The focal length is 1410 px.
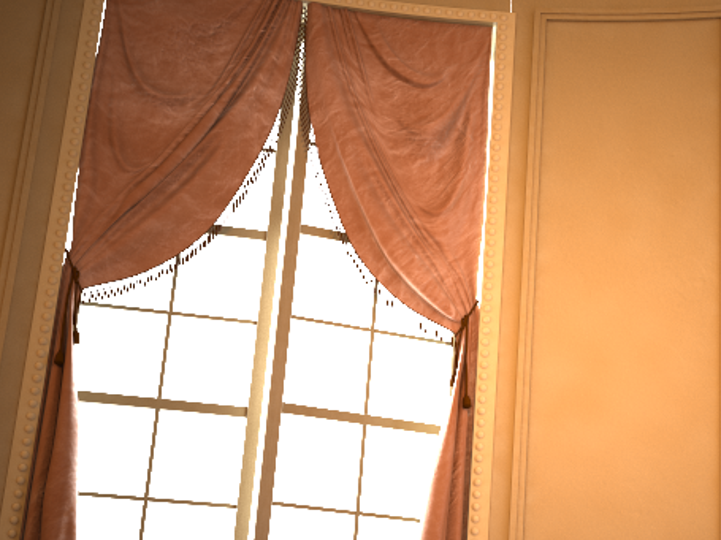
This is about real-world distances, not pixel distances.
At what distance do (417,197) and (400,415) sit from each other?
0.74 m

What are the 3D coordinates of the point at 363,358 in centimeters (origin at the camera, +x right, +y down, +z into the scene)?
(1, 30, 471)

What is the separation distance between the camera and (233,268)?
4.84m

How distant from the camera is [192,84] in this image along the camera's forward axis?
15.8 ft

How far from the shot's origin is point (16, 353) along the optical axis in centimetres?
436

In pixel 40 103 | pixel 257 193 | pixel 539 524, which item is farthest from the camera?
pixel 257 193

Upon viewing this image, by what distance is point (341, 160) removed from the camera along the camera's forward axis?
188 inches

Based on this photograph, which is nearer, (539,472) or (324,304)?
(539,472)

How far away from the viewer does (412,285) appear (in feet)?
15.1

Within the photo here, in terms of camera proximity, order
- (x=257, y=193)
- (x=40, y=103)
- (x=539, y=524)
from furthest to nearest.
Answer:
(x=257, y=193) → (x=40, y=103) → (x=539, y=524)

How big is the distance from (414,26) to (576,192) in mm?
851

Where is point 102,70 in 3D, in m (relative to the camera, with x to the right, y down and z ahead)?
(-0.82, -0.64, 4.75)

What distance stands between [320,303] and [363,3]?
108 cm

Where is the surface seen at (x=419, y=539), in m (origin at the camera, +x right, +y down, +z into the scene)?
(0.18, 0.82, 4.28)

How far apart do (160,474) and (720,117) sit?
2.18 m

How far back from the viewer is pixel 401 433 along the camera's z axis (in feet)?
15.3

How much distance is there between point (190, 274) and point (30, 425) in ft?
2.58

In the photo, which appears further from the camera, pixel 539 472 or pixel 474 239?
pixel 474 239

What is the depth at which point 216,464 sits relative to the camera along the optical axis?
15.1 feet

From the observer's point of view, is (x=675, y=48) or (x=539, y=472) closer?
(x=539, y=472)

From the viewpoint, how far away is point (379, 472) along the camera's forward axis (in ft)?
15.1

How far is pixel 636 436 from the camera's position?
14.3ft

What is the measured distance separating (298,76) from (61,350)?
49.3 inches
